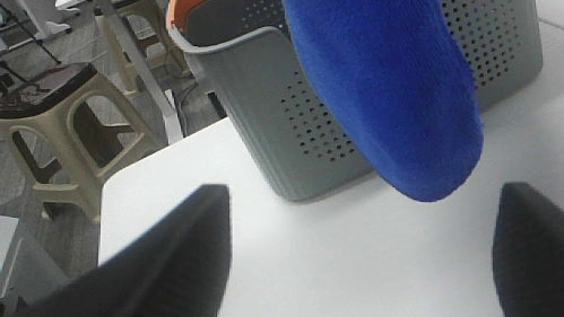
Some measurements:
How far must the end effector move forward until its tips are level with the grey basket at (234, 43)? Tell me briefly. About 33.6 cm.
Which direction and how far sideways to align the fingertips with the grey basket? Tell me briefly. Around 9.5 cm left.
